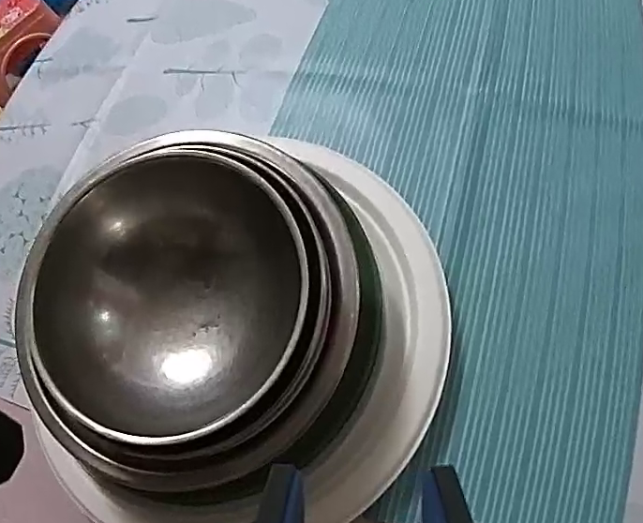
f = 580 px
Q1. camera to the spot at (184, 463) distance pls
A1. 0.193m

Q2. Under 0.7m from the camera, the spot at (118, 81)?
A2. yes

